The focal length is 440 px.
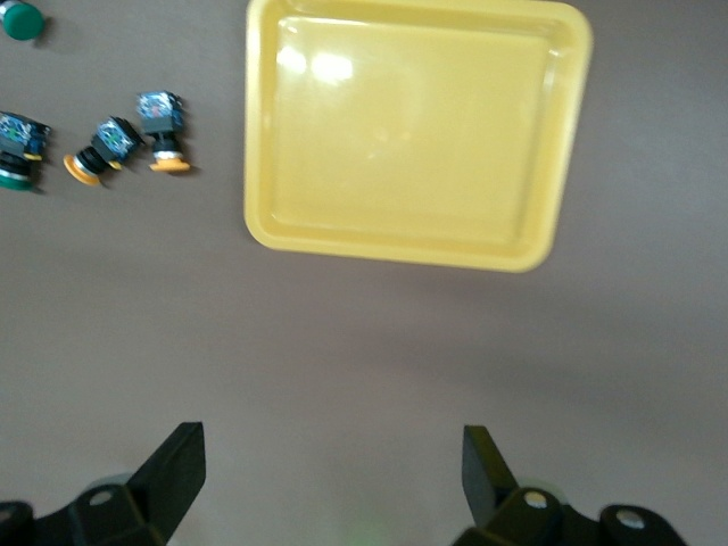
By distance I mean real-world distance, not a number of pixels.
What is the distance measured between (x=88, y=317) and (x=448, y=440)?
48.8 centimetres

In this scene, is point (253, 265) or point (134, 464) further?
point (134, 464)

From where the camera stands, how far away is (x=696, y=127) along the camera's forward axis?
46.4 centimetres

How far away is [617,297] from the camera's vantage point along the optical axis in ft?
1.69

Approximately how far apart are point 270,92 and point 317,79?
2.07 inches

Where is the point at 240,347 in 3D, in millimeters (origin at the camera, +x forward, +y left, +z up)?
(554, 159, -92)

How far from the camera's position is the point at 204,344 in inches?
21.83

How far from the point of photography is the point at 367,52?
457 millimetres

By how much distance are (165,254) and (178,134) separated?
14.0 cm

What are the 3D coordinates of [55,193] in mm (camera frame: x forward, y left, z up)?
(512, 366, 95)

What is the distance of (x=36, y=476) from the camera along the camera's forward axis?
0.62 meters

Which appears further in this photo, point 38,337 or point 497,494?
point 38,337

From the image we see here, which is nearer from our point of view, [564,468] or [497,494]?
[497,494]

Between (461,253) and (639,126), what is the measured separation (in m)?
0.23

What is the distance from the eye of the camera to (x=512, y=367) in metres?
0.55

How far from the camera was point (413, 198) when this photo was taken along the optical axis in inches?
19.58

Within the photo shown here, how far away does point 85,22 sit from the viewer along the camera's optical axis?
461 millimetres
